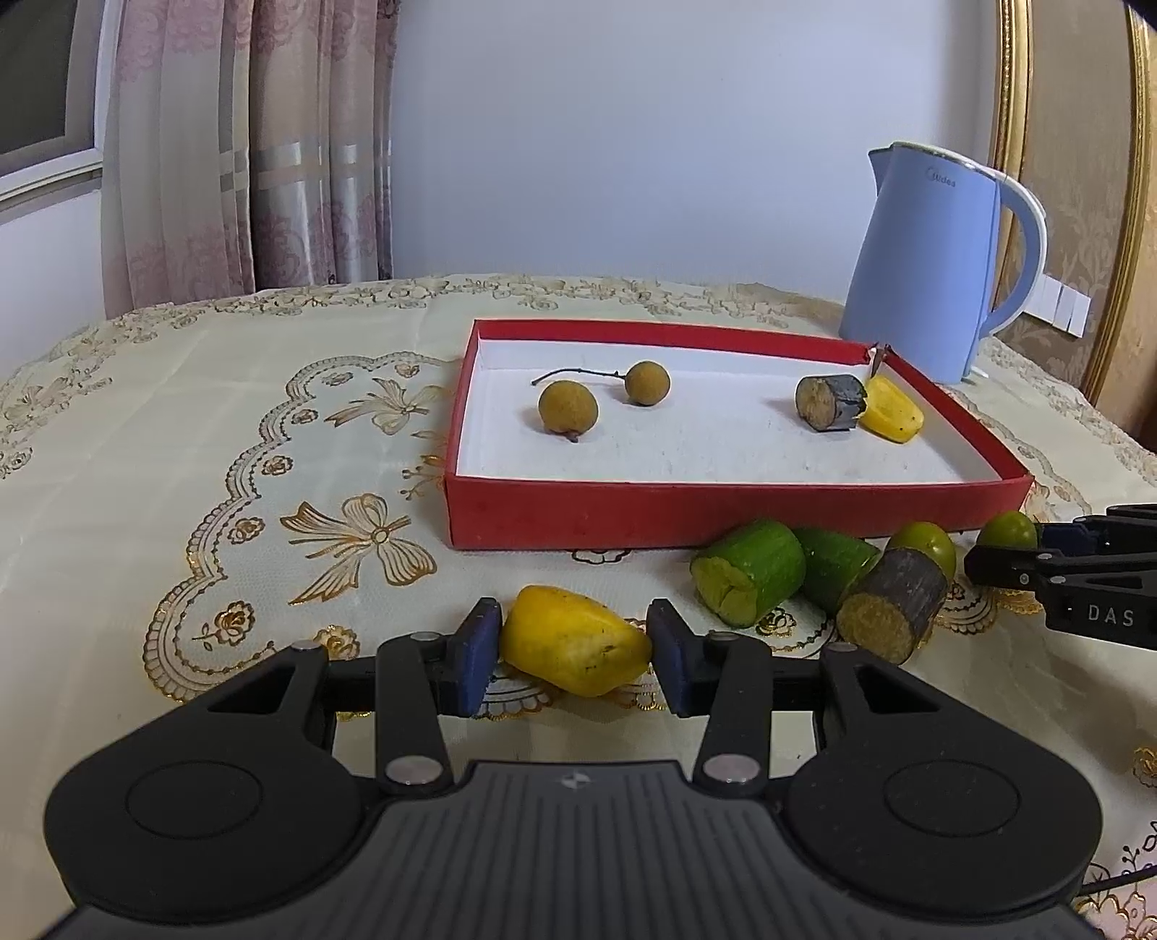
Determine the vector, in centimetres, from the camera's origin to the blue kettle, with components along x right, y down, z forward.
[33.6, -20.2, 40.9]
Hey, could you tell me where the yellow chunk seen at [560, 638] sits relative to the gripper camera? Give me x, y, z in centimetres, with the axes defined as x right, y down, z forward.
[-0.4, 4.1, 13.8]
